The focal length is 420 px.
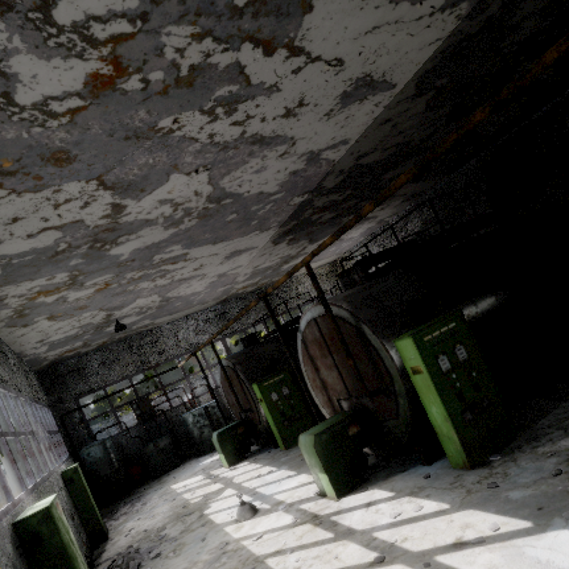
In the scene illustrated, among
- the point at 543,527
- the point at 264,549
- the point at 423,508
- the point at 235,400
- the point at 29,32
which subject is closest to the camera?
the point at 29,32

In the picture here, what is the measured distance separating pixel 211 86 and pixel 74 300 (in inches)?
331

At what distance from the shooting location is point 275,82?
6926mm

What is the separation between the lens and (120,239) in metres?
9.70

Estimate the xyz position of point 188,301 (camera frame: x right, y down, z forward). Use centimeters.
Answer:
(-449, 90, 1948)

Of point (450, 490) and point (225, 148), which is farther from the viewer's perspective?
point (225, 148)

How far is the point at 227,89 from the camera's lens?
6.53m

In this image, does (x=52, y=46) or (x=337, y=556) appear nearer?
(x=52, y=46)

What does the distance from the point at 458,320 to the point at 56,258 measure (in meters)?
8.24

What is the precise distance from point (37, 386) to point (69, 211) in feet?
40.8

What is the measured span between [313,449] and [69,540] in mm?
4453

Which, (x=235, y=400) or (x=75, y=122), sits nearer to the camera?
(x=75, y=122)

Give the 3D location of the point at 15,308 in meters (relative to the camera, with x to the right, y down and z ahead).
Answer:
(-6.92, 0.66, 10.66)

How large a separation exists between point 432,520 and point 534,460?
1.90 meters

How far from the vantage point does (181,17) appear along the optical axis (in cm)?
501

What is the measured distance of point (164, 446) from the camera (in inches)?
762

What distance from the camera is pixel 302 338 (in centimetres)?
1007

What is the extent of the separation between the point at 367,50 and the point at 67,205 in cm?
557

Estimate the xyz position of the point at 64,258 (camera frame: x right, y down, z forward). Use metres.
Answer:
(-4.83, -0.52, 9.25)

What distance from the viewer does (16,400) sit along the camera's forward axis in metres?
11.0

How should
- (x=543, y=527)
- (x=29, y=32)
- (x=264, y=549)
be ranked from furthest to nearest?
(x=264, y=549)
(x=543, y=527)
(x=29, y=32)

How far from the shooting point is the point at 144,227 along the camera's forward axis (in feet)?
31.8

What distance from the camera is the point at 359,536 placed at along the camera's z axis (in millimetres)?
6128
